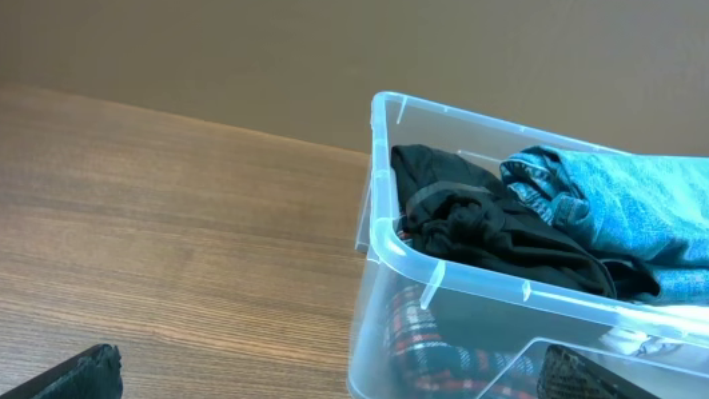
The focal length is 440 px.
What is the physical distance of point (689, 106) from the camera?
0.616 m

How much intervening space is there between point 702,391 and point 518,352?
0.122m

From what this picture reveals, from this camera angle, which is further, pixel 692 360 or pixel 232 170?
pixel 232 170

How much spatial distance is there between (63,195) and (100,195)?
31mm

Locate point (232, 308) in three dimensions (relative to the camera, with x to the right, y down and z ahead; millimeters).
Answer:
(-93, 84, 324)

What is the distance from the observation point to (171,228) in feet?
1.272

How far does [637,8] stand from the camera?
54.4 cm

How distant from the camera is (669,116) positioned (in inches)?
24.54

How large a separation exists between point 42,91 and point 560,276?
644mm

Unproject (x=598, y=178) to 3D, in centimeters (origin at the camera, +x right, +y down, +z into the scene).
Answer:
(17.7, -1.5, 32.2)

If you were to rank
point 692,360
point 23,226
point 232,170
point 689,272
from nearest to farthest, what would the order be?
1. point 692,360
2. point 689,272
3. point 23,226
4. point 232,170

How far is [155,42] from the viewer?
1.784ft

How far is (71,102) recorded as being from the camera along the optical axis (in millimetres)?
553

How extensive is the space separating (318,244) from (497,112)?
13.42 inches

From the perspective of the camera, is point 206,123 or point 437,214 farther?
point 206,123

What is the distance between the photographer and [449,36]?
0.553m

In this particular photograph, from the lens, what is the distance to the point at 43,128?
0.481 metres

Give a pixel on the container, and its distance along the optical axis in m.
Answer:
(439, 274), 0.197 m

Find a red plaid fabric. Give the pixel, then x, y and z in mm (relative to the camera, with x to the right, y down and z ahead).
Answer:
(439, 351), at (46, 83, 235)
